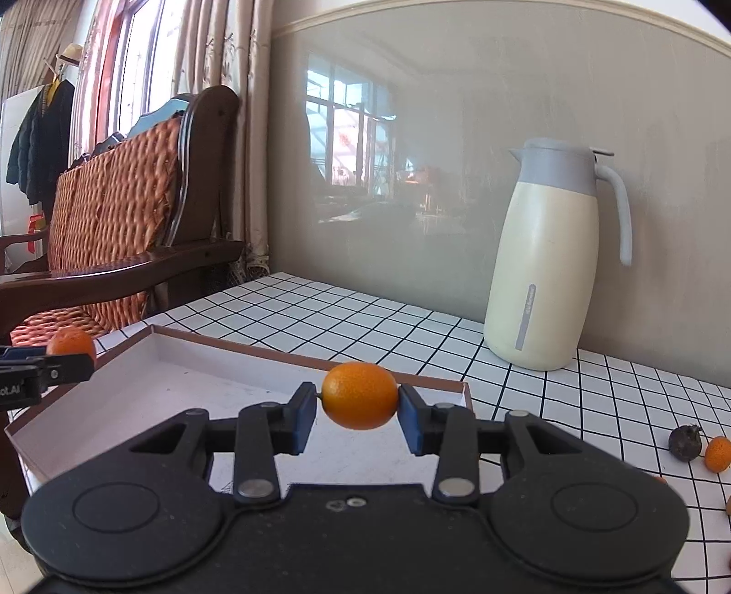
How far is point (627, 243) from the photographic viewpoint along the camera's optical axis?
0.29m

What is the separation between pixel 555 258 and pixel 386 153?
0.35 metres

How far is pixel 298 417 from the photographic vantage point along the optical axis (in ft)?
0.33

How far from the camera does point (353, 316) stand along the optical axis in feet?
1.66

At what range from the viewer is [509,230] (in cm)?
36.9

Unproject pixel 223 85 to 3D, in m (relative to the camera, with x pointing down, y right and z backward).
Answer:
(-0.467, -0.278, -0.558)

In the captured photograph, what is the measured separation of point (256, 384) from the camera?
1.051 feet

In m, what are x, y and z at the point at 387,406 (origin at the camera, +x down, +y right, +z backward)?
(0.038, 0.012, -0.132)

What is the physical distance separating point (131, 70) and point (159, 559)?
234.5 centimetres

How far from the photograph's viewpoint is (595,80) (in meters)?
0.32

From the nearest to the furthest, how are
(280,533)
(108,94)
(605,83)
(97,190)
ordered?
(280,533) < (605,83) < (97,190) < (108,94)

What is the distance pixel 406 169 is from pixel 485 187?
0.455 ft

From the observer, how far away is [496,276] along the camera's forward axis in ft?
1.31

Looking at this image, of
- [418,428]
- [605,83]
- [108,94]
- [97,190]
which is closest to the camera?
[418,428]

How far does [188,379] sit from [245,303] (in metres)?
0.23

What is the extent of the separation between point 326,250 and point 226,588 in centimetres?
66.1

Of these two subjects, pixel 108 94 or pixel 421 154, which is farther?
pixel 108 94

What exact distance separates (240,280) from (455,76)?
23.70 inches

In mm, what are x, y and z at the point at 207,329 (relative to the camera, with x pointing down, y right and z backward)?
(26, -206, -440)

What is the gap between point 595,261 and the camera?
1.095 feet

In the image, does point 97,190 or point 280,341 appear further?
point 97,190

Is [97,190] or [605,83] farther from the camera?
[97,190]

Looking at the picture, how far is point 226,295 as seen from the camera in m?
0.56
